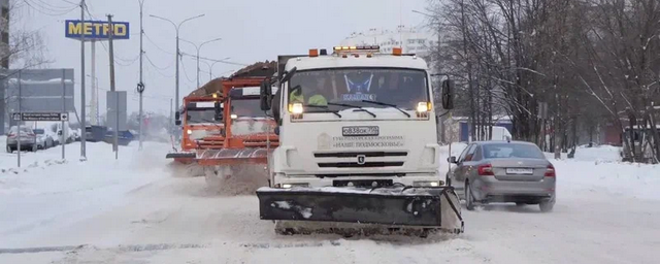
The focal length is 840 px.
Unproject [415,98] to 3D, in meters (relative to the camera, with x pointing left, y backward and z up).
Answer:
(-1.24, -12.25, 0.49)

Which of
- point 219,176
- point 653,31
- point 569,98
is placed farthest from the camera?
point 569,98

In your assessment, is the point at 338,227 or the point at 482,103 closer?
the point at 338,227

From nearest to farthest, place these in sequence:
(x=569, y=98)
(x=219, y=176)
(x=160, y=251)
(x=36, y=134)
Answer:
(x=160, y=251) → (x=219, y=176) → (x=569, y=98) → (x=36, y=134)

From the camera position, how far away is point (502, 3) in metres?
48.8

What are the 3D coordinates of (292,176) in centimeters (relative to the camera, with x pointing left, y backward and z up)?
(53, -1185, -63)

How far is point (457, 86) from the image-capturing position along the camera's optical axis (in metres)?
52.6

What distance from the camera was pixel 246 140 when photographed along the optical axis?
2073 centimetres

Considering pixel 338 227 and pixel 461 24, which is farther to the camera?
pixel 461 24

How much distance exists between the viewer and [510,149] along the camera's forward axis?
1714cm

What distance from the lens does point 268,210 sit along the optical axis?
1114 centimetres

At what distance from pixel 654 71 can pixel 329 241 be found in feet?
88.6

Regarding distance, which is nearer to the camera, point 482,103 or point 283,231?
point 283,231

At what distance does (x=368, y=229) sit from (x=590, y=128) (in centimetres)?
6564

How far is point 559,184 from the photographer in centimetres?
2588

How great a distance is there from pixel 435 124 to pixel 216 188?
10.9 metres

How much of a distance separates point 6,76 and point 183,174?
15.0 meters

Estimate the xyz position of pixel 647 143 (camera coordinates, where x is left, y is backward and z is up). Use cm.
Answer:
(-1429, -3788, -53)

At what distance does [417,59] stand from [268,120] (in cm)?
755

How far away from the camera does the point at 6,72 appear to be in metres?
46.8

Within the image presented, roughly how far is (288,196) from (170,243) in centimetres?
170

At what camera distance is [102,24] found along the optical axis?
231 ft

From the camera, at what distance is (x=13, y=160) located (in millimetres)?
37844
